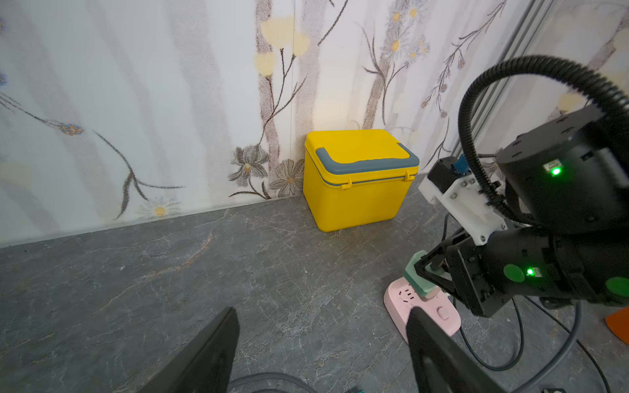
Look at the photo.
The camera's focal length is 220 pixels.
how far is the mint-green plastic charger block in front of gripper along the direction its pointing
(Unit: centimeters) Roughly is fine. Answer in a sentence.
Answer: Measured along the approach axis, the fingertips are short of the mint-green plastic charger block by 16 cm.
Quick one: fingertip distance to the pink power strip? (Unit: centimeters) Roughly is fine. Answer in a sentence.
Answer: From the fingertips, the distance to the pink power strip comes to 31 cm.
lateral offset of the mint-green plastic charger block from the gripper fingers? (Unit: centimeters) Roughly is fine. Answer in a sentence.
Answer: The off-center distance of the mint-green plastic charger block from the gripper centerline is 15 cm right.
